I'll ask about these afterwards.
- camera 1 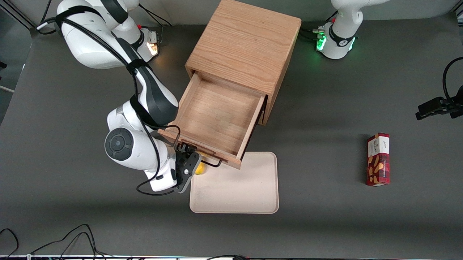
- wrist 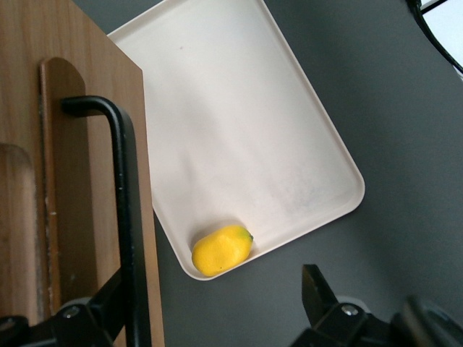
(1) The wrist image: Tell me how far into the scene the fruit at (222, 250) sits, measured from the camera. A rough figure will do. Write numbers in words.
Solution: thirty-four centimetres
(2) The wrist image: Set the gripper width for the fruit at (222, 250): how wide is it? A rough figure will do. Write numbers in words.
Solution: five centimetres
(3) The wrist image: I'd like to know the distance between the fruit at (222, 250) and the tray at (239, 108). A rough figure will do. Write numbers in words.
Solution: nineteen centimetres
